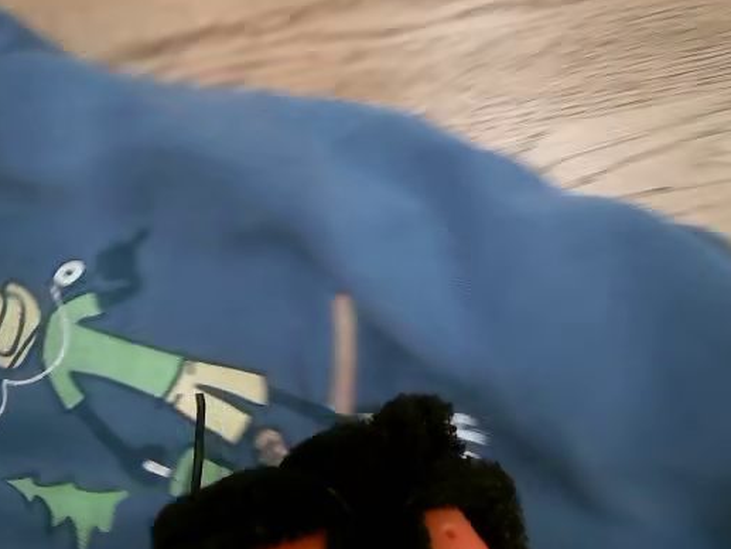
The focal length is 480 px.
Behind the shirt at (607, 341), at a greater camera distance, sits the spot at pixel (195, 91), by 0.031 m.
